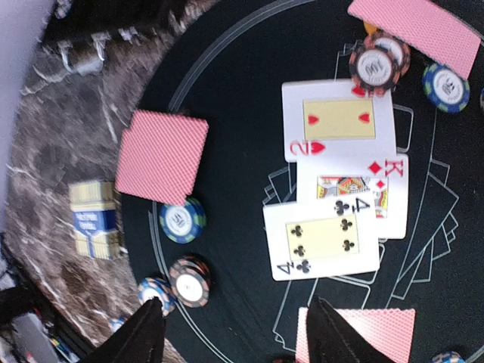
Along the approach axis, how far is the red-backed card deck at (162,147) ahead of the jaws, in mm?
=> 160 millimetres
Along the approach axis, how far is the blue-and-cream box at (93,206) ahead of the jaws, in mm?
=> 163 millimetres
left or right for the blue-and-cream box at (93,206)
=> left
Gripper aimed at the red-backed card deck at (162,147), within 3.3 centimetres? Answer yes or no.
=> no
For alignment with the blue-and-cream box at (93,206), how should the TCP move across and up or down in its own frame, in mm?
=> left 161 millimetres / down 50 millimetres
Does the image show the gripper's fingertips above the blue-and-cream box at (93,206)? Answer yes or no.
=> no
